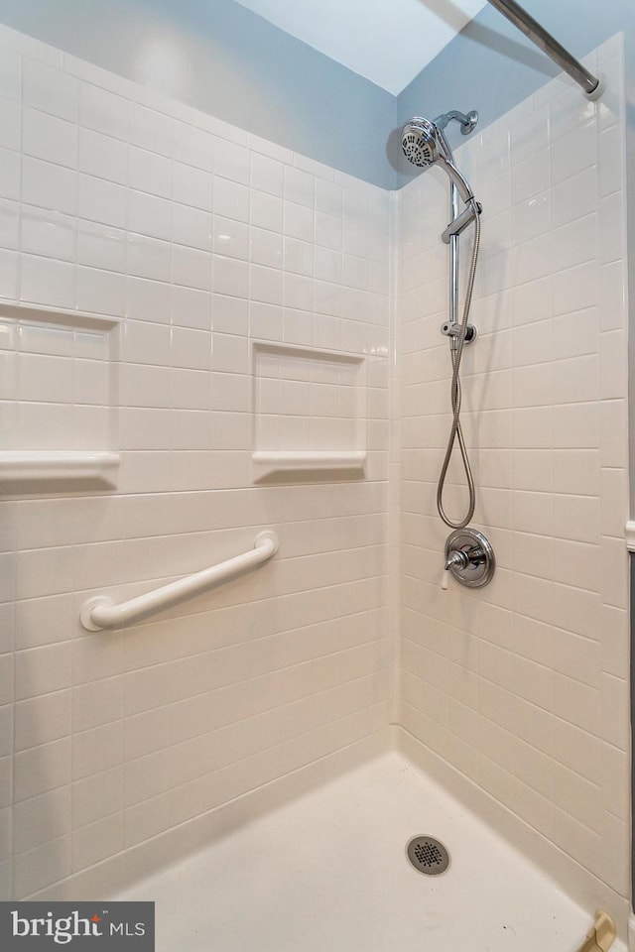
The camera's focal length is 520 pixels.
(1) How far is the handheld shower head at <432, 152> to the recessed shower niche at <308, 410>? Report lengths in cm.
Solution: around 61.7 cm
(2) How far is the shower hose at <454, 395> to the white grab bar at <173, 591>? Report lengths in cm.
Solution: around 74.0 cm
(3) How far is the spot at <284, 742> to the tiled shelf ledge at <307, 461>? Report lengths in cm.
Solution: around 66.7 cm
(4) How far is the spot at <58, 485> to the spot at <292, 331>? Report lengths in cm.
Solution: around 60.0 cm
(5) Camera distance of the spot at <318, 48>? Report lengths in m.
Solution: around 1.238 m
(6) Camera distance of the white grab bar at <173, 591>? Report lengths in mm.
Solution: around 1020 mm
